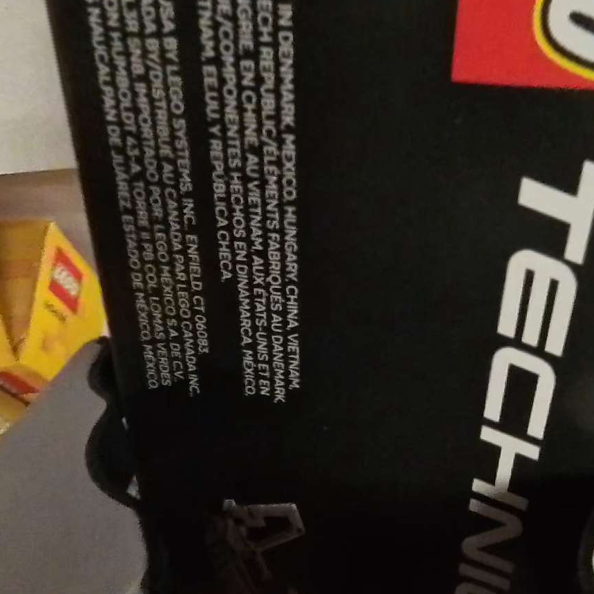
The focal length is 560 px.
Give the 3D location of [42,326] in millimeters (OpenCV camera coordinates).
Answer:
(-88, 14, 217)

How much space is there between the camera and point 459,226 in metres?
0.066

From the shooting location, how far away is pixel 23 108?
0.567 ft

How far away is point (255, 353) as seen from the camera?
79mm

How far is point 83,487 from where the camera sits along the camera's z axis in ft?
0.282

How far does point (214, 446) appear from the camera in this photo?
0.087m

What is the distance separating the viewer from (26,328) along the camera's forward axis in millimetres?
208

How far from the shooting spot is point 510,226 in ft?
0.210

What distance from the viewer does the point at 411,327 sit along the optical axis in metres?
0.071

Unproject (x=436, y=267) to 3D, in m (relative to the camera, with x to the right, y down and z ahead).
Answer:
(0.018, -0.003, 0.068)

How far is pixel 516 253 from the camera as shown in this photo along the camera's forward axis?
2.55 inches
